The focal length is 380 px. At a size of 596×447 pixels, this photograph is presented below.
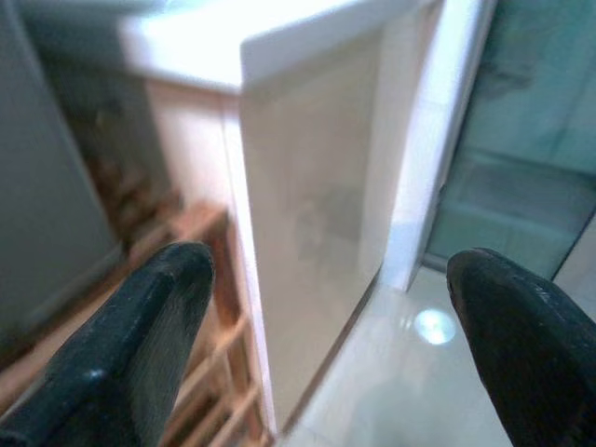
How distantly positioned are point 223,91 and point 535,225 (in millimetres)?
1023

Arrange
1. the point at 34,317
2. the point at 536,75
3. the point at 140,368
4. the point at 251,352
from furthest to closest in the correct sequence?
1. the point at 536,75
2. the point at 251,352
3. the point at 34,317
4. the point at 140,368

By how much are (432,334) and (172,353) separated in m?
0.996

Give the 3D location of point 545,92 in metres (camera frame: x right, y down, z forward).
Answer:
(0.542, -0.289, 0.837)

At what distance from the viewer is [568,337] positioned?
2.43 inches

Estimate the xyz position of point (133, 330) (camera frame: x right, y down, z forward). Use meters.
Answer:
(-0.028, 0.018, 0.063)

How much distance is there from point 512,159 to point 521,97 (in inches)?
6.06

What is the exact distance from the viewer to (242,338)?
52.1cm

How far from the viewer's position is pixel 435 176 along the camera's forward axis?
83.6 cm

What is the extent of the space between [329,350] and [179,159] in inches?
23.05

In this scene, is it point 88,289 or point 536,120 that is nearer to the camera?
point 88,289

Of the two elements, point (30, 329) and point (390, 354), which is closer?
point (30, 329)

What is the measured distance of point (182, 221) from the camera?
1.166 ft

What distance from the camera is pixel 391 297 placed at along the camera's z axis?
3.472 ft

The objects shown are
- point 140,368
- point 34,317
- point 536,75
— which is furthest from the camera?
point 536,75

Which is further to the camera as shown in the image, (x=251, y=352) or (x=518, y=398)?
(x=251, y=352)

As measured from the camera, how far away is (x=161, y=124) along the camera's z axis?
13.43 inches

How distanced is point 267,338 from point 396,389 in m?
0.510

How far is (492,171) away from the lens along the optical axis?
0.948 meters

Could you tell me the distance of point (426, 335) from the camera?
0.965 meters

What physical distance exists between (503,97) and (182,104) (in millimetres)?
781

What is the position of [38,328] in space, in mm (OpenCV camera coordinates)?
(-186, 75, 267)

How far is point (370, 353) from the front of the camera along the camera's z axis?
0.933 m
